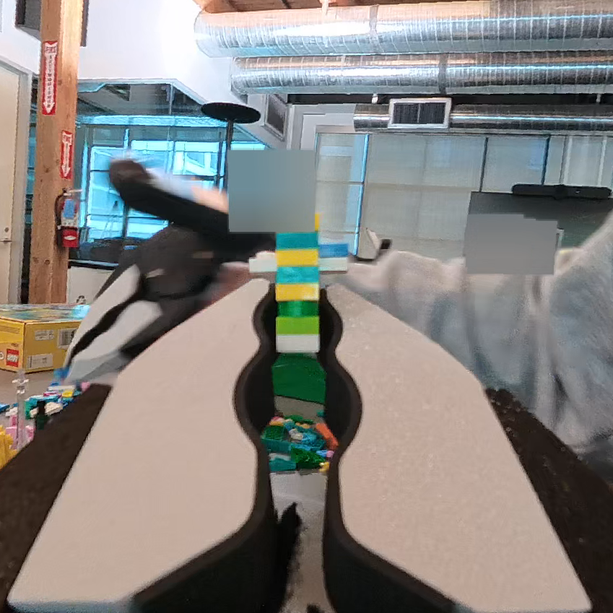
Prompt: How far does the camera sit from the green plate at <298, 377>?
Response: 26.6 inches

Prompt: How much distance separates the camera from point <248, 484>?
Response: 3.0 inches

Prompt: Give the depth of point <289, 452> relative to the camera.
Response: 18.1 inches

